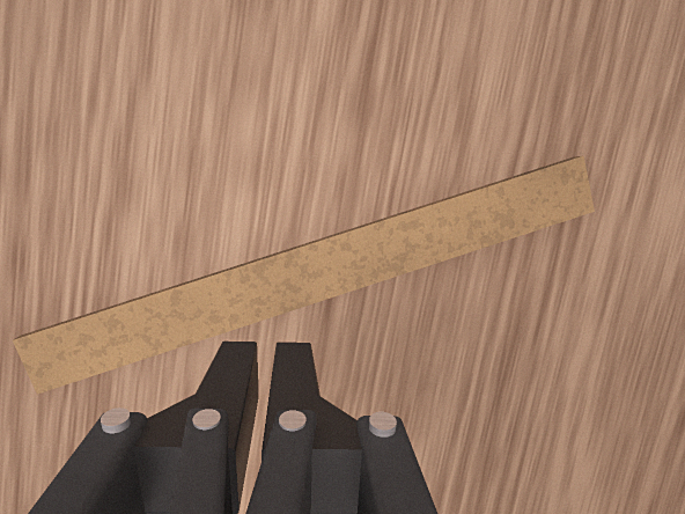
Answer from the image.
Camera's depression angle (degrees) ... 79 deg
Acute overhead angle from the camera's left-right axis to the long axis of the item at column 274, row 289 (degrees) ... 17 deg
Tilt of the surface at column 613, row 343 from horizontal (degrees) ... 0 deg
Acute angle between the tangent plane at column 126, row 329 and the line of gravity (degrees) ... 90 deg
